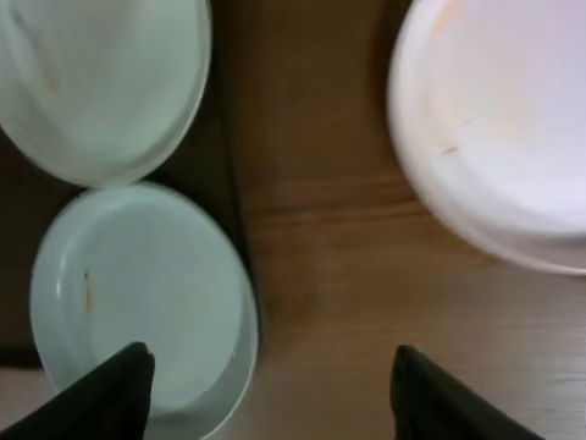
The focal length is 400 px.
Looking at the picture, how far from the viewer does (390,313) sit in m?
0.251

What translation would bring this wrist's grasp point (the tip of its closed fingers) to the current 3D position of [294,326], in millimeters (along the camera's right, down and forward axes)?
(7, 38, 175)

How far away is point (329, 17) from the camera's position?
0.766 ft

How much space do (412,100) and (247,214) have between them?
12.3 centimetres

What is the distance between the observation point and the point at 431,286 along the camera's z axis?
0.241 m

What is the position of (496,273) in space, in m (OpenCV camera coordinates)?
(0.115, 0.030, 0.231)

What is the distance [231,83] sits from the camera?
25.4cm

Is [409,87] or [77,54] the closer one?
[409,87]

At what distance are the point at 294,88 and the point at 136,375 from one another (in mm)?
201

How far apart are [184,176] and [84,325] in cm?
15.1

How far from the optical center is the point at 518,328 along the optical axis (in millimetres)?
232

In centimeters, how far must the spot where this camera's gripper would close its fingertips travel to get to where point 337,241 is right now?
16.3

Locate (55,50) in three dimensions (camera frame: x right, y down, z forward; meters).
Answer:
(-0.174, -0.124, 0.277)

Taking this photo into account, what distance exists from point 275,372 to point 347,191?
13.7 cm

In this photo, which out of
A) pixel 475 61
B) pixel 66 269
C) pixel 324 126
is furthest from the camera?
pixel 66 269

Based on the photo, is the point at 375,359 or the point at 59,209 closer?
the point at 375,359

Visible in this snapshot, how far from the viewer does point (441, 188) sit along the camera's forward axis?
0.691 feet

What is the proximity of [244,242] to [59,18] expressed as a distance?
0.682 feet

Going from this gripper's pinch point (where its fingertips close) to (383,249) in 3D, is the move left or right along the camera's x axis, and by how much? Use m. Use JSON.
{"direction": "right", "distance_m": 0.061}

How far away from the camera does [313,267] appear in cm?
25.9

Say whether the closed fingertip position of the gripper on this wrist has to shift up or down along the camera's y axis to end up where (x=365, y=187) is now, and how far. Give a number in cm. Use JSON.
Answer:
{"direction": "up", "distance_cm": 5.4}

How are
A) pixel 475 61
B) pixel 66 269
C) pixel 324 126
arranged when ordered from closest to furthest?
pixel 475 61 < pixel 324 126 < pixel 66 269

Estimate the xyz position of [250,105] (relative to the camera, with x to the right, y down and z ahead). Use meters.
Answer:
(-0.027, -0.074, 0.254)

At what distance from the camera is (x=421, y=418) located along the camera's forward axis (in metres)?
0.079

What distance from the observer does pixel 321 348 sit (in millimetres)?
267

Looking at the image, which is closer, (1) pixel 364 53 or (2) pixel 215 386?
(1) pixel 364 53

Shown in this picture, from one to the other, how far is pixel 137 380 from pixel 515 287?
0.704 ft
